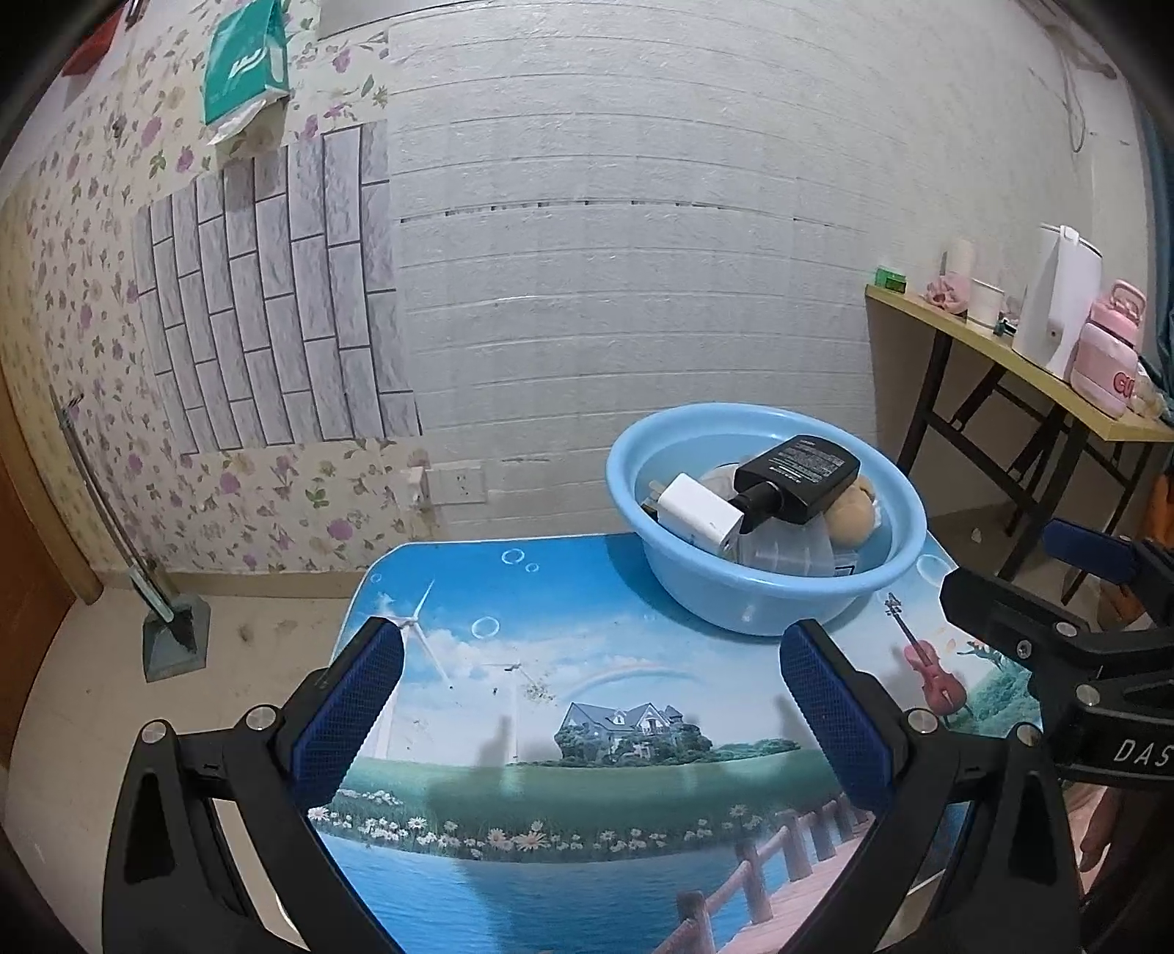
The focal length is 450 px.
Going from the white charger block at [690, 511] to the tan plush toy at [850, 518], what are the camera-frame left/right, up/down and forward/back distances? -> 12.4 centimetres right, 0.8 centimetres down, 3.0 centimetres forward
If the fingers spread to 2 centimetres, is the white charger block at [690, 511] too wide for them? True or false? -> true
